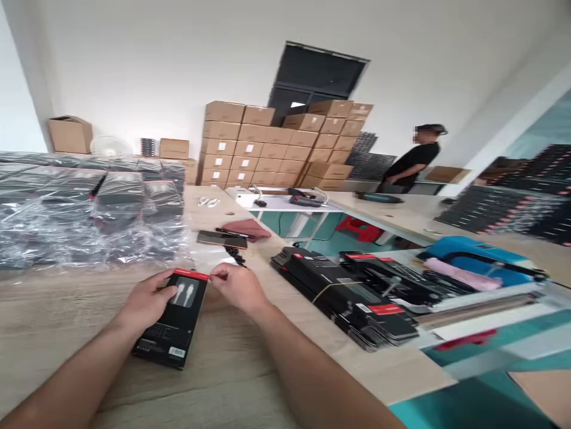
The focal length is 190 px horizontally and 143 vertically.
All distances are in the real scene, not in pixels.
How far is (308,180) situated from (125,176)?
8.754ft

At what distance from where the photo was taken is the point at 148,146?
1806mm

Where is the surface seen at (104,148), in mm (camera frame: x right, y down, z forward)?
(-1232, -654, 982)

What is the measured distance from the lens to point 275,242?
0.72m

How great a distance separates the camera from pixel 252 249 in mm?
616

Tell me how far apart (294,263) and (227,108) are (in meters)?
2.21

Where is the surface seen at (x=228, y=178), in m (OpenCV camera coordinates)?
(-0.675, -0.620, 2.407)

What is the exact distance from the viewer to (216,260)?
0.50 meters

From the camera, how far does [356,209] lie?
4.993 ft

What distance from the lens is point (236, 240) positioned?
61.4 cm

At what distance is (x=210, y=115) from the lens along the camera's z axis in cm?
194.1

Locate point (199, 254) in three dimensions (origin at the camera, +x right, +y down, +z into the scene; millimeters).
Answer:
(-226, 154, 504)

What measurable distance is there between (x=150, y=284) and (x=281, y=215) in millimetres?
1425

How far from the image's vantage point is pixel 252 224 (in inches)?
30.85

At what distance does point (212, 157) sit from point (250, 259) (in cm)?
203.1

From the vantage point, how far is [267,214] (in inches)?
65.50

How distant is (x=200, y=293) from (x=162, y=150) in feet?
7.59

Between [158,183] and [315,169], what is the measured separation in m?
2.71
